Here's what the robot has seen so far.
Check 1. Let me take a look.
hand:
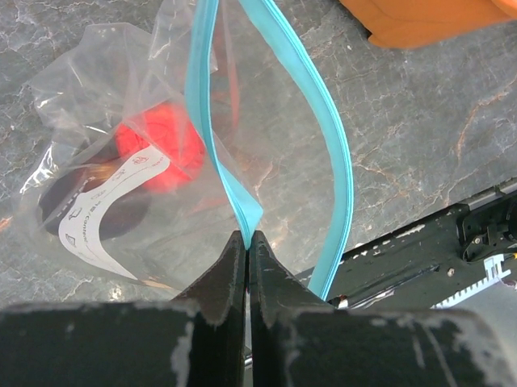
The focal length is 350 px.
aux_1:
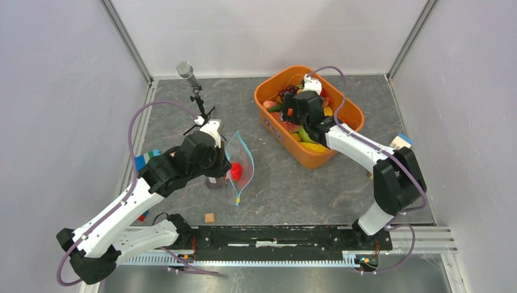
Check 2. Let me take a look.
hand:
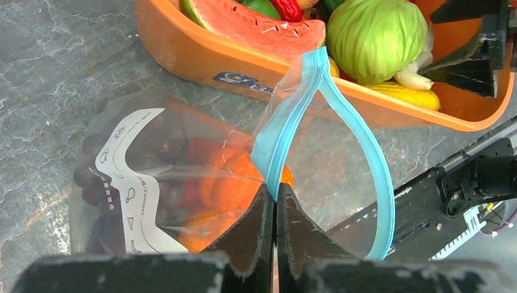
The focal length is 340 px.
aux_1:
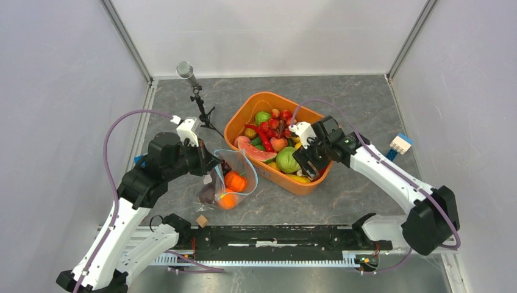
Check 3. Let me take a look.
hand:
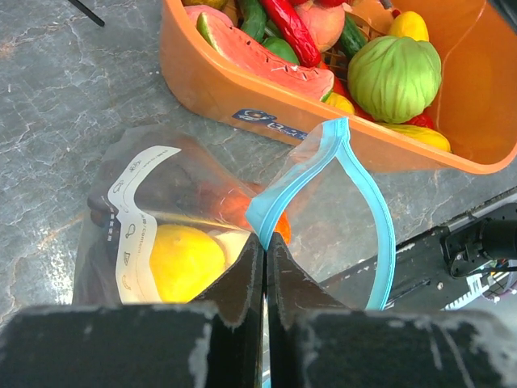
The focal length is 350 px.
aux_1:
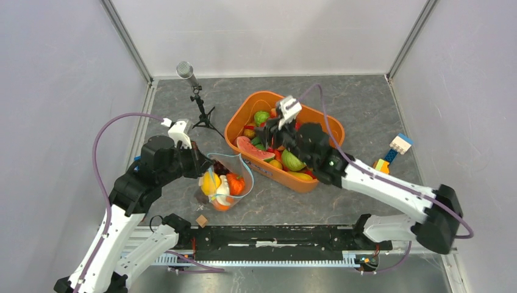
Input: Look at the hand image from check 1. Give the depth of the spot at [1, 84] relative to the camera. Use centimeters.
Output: 28.5 cm
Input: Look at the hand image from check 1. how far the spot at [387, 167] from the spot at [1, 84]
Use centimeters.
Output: 39.8 cm
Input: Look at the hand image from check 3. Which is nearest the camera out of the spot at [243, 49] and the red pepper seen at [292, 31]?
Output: the spot at [243, 49]
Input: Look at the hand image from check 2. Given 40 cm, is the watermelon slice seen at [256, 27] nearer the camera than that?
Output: yes
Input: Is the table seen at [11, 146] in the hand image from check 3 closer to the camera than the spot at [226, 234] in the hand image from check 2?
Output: no
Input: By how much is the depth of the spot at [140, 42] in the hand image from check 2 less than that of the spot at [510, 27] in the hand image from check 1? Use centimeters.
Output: 10.5 cm
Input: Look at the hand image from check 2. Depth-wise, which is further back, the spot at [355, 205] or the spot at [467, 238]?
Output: the spot at [467, 238]
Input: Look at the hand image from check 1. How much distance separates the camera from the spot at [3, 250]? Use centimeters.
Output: 29.6 cm
